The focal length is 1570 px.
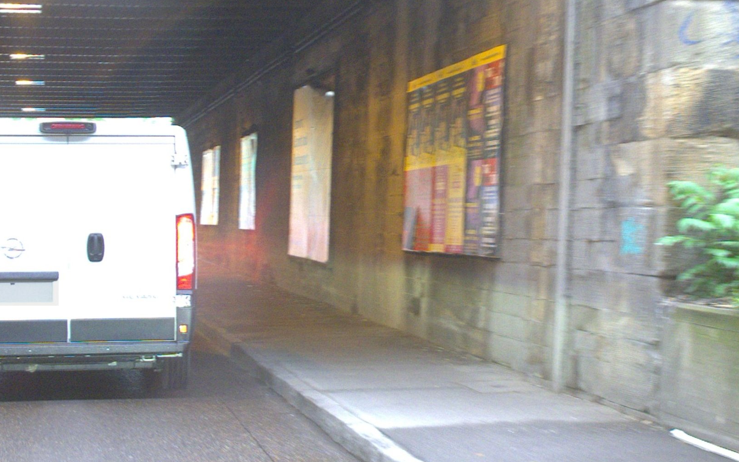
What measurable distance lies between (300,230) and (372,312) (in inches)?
250

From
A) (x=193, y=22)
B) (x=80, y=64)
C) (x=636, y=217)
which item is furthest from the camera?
(x=80, y=64)

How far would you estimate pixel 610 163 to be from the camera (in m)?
11.1

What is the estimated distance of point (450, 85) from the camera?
1563 cm

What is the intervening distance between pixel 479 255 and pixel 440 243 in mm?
1483

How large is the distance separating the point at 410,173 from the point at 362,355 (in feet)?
9.32

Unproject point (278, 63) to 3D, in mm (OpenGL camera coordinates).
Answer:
(-1669, 3052, -28723)

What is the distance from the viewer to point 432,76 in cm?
1640

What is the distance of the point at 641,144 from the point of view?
34.4 ft

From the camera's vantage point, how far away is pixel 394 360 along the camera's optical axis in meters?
14.8

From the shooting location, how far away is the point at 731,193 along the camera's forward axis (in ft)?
31.9

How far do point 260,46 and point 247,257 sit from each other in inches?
189

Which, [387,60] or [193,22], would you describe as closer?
[387,60]

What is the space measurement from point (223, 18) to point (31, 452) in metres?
15.6

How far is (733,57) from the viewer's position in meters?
9.85

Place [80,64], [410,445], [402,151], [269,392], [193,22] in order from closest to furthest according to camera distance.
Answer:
[410,445]
[269,392]
[402,151]
[193,22]
[80,64]

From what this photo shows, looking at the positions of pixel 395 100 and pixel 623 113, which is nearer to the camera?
pixel 623 113

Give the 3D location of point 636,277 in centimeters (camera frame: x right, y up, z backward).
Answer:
(177, -31, -1046)

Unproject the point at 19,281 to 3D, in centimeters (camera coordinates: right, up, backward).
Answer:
(-265, -38, -1183)

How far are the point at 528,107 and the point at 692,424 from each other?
4.20 metres

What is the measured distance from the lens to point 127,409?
40.4ft

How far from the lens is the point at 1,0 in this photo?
2302cm
